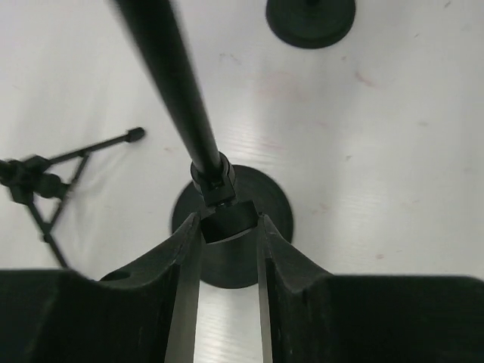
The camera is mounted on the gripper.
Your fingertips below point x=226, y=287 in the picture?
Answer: No.
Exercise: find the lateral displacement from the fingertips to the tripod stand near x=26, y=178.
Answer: About 6.9 inches to the left, I think.
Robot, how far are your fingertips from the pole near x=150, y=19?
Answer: About 4.1 inches straight-line.
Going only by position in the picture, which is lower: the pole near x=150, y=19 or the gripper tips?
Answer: In the picture, the gripper tips appear lower than the pole near x=150, y=19.
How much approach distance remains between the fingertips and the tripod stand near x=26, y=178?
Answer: Close to 3.1 inches.
